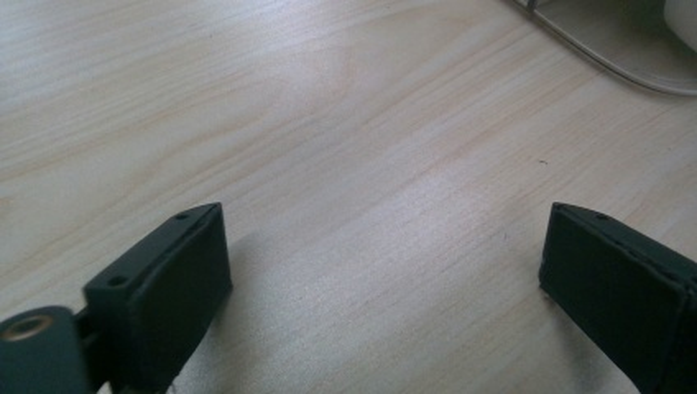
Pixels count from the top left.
Tell me the distance between the point at (183, 227) and the point at (342, 229). (in m) Tell me briefly.
Close to 0.046 metres.
How far into the scene is the point at (673, 28), counting from the camera (m)? Tell me briefly.
That's 0.131 metres.
the depth at the point at (267, 371) (m)? Tell me briefly.
That's 0.087 metres.
Distance from camera: which is greater, the point at (566, 102) or the point at (183, 227)? Tell me briefly.
The point at (566, 102) is further away.
